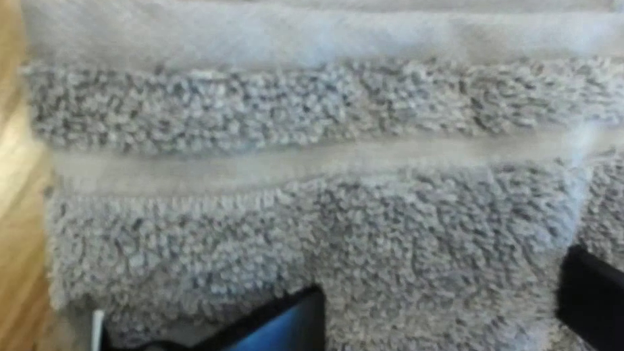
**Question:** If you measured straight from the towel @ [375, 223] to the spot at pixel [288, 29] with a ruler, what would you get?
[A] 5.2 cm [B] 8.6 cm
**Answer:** A

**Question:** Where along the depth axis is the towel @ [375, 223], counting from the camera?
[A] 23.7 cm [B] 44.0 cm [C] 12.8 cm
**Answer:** C

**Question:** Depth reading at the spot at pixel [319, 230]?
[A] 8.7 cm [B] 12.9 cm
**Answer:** B

